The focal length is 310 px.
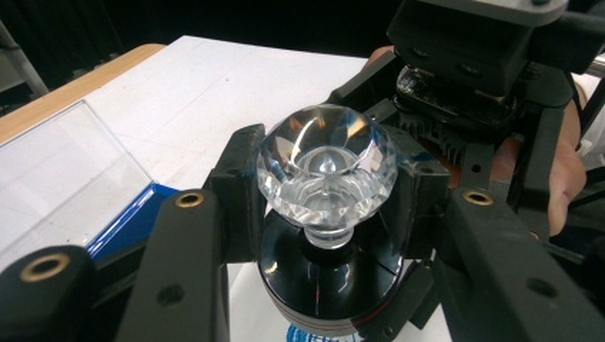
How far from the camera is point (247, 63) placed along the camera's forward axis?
1.581 ft

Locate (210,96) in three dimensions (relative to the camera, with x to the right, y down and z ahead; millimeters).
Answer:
(-123, -100, 411)

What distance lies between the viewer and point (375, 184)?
85 mm

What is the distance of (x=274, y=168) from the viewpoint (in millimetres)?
87

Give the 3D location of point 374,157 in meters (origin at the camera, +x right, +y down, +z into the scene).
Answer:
(0.020, -0.004, 0.087)

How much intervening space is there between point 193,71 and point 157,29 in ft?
2.731

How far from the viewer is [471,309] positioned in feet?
0.205

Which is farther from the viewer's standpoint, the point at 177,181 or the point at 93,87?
the point at 93,87

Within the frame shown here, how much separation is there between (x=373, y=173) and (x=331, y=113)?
0.025 m

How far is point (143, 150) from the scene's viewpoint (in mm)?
330

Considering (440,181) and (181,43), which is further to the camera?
(181,43)

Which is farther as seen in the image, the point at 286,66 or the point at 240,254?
the point at 286,66

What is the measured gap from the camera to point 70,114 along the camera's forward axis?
22.0 cm

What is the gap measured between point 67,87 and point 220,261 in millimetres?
556

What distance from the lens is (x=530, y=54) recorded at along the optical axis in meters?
0.099

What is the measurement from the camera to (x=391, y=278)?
9.8 cm

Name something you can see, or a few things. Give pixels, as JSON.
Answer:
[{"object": "faceted clear knob", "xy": [324, 167]}]

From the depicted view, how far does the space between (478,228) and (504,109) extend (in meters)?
0.075
